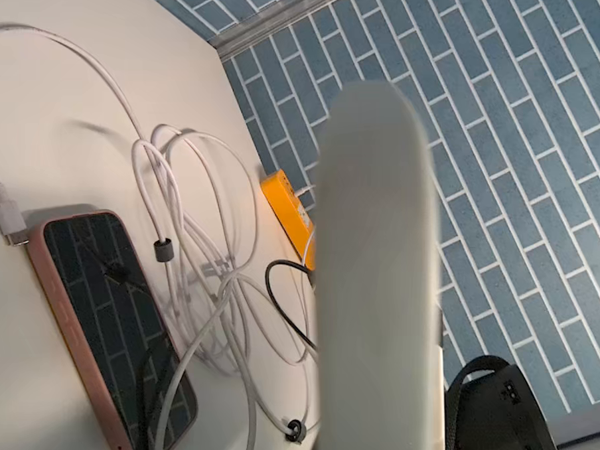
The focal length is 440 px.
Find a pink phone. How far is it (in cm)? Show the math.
Pixel: (115, 341)
Edge pixels: (66, 216), (155, 429)
Apparent size = √((155 - 66)² + (429 - 216)²) = 231 px
Actual size ≈ 12.9 cm
Distance from the camera = focal length · actual size / apparent size = 440 · 12.9 / 231 = 24.6 cm
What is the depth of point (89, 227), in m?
0.28
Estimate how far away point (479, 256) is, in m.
0.73
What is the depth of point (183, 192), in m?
0.43
